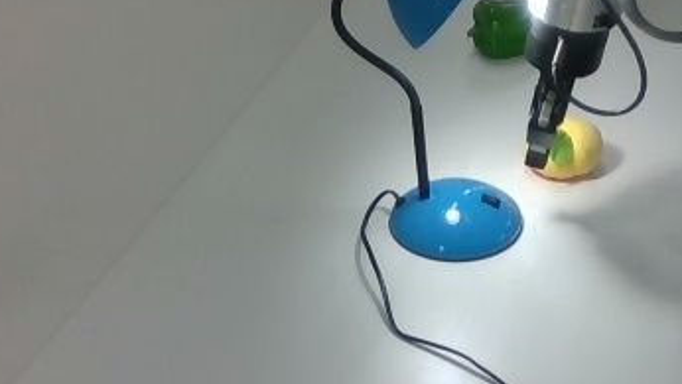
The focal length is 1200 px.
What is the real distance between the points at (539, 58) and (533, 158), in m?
0.13
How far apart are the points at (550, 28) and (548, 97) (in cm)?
6.8
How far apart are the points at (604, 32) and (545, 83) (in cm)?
7.1
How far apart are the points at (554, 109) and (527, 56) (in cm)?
5.7
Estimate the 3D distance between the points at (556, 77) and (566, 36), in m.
0.04
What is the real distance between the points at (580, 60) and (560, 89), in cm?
3.5
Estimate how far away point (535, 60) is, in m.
1.12
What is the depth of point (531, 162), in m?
1.22
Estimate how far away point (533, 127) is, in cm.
113.1
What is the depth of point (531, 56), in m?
1.12
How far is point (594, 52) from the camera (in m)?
1.11
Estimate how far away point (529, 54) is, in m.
1.13
